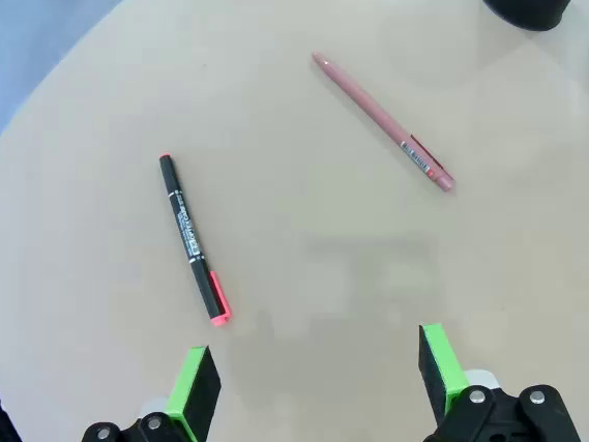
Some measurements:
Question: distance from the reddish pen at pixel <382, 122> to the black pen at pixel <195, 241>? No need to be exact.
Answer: Roughly 16 cm

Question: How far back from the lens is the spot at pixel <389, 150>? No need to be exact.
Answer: Roughly 25 cm

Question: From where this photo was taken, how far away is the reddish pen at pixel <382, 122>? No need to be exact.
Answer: Roughly 26 cm

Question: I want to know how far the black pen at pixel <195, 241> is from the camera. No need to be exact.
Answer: Roughly 26 cm

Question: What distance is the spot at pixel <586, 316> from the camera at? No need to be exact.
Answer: Roughly 21 cm

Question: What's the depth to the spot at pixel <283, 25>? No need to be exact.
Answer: Roughly 28 cm

